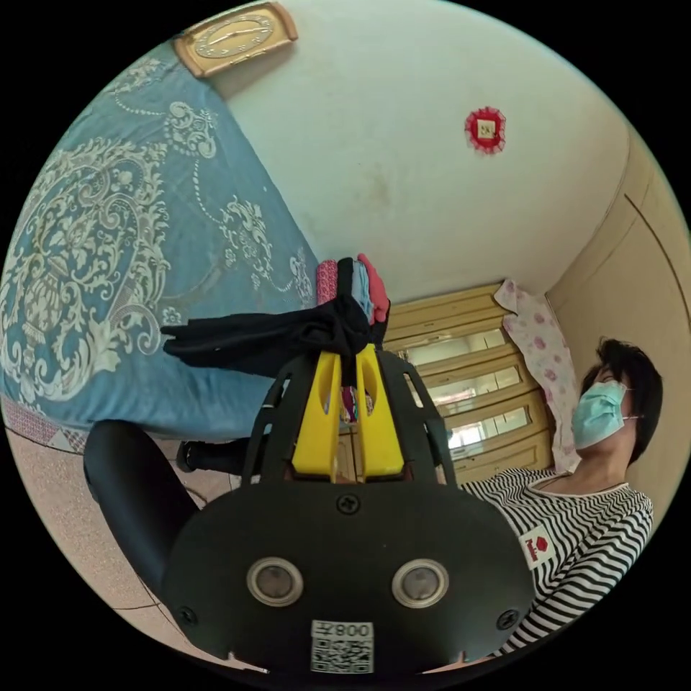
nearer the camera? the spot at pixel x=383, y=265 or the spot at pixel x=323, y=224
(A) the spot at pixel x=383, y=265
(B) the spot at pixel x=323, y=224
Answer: (B) the spot at pixel x=323, y=224
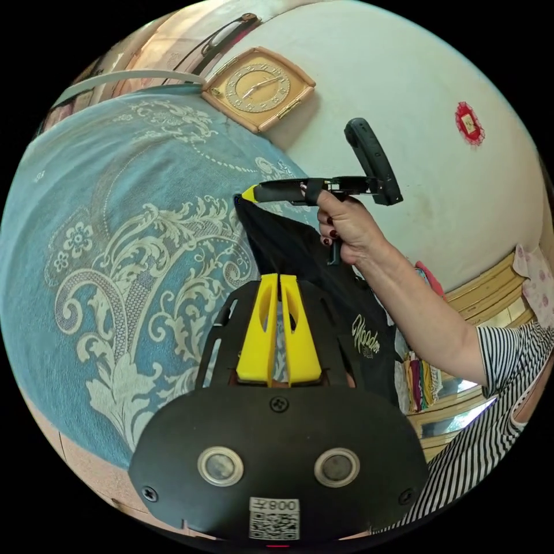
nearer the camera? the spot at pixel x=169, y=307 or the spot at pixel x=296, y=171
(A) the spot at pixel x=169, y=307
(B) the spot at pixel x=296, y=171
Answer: (A) the spot at pixel x=169, y=307
